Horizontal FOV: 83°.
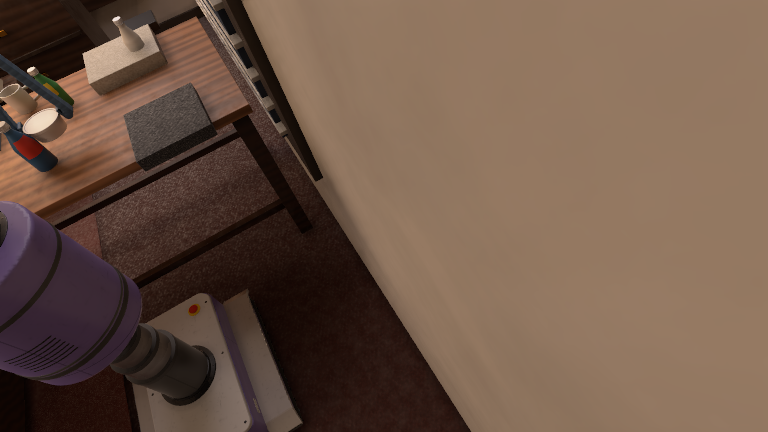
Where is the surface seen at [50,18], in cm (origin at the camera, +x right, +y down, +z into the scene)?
(-174.1, -103.1, 227.3)

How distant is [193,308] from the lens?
1.61m

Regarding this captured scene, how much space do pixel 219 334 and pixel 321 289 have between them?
449 mm

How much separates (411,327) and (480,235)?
111.5 centimetres

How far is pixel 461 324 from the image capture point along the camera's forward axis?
621 mm

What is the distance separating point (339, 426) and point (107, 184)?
110.4 cm

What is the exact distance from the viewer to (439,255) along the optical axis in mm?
519

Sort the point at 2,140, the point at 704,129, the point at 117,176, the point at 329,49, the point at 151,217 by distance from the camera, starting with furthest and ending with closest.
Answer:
1. the point at 151,217
2. the point at 2,140
3. the point at 117,176
4. the point at 329,49
5. the point at 704,129

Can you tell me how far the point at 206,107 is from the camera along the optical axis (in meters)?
1.44

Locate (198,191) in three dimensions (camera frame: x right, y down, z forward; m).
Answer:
(-0.979, -0.129, 2.299)

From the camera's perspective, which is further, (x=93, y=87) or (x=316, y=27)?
(x=93, y=87)

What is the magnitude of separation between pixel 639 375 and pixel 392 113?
0.891 feet

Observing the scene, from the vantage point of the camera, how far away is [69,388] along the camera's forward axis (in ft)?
5.83

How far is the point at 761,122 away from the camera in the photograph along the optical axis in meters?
0.11

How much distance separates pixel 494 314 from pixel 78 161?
148.2 centimetres

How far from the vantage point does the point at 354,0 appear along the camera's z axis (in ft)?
1.08

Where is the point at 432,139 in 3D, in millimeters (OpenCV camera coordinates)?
(37, -59, 336)

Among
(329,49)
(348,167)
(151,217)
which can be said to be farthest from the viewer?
(151,217)

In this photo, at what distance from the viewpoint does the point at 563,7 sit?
0.15 metres

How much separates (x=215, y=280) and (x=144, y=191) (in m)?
0.81

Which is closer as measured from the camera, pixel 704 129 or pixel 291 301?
pixel 704 129

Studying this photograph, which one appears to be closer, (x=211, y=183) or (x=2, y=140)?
(x=2, y=140)

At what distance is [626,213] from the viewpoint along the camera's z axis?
0.585ft
